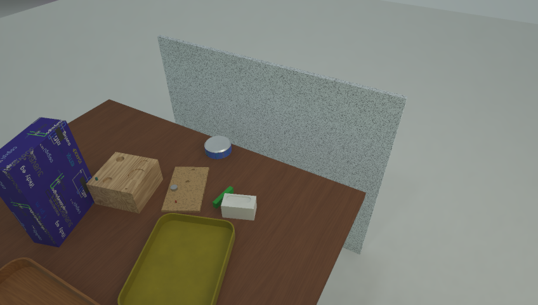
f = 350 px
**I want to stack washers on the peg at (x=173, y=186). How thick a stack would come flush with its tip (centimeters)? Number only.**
0.9

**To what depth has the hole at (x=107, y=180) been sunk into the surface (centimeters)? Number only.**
0.8

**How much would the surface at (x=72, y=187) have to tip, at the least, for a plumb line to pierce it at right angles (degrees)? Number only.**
90

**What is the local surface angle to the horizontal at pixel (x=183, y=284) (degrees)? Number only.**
0

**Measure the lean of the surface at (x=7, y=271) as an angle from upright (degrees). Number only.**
0

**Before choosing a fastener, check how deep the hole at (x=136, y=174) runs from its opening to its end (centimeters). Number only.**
0.4

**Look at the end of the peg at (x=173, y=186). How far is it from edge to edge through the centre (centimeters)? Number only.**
1.9

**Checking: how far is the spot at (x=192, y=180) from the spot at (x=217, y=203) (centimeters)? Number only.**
12.9

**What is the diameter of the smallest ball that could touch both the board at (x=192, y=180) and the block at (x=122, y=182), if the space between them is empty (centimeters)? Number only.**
2.7

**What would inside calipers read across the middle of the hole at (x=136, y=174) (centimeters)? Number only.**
4.3

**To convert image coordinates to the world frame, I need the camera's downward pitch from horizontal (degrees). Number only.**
40

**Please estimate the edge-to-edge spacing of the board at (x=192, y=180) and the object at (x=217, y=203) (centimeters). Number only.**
3.3

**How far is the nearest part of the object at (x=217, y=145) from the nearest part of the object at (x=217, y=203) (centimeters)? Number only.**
13.9

